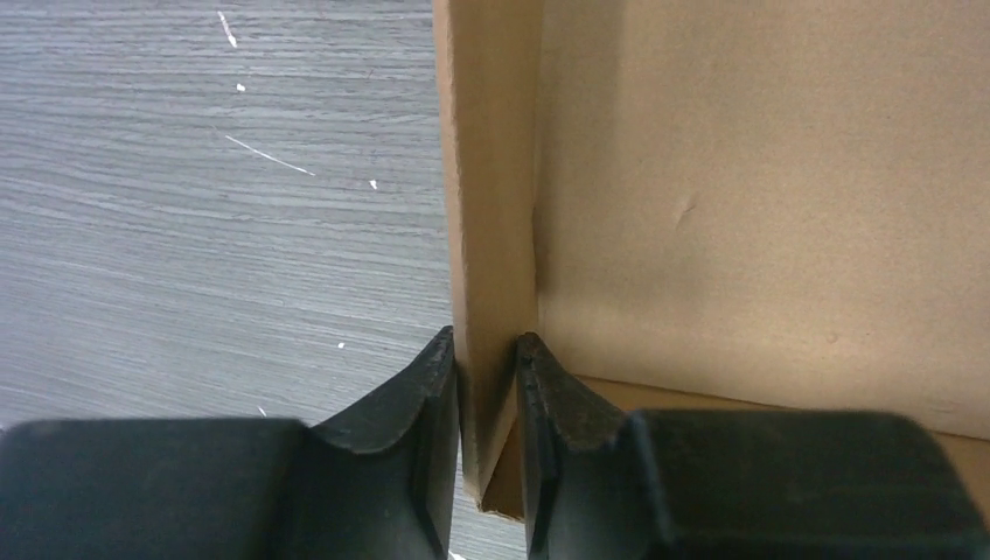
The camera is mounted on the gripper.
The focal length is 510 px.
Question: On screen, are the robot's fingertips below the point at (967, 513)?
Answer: no

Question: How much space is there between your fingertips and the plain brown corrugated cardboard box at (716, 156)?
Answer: 3.2 inches

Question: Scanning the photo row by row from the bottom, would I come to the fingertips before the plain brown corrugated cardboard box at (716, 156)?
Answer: yes

